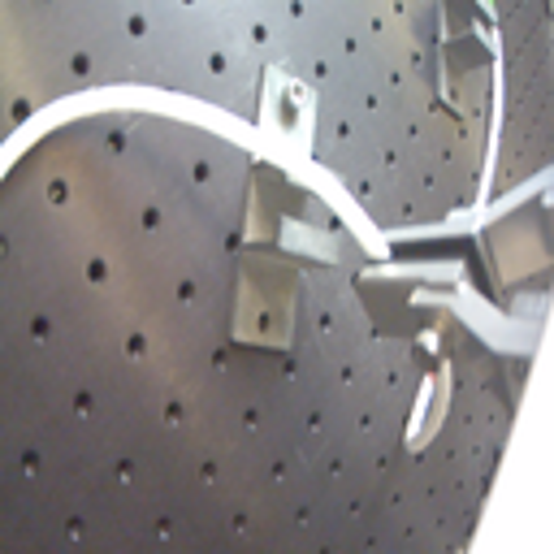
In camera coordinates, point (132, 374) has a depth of 6.0 in.
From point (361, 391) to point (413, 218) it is 3.0 in.
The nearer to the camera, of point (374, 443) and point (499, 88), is point (374, 443).
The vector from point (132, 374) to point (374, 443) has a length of 5.1 in.
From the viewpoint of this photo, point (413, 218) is 9.4 in away.
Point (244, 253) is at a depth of 6.9 in.
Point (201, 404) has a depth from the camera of 6.6 in.
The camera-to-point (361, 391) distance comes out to 8.6 in.
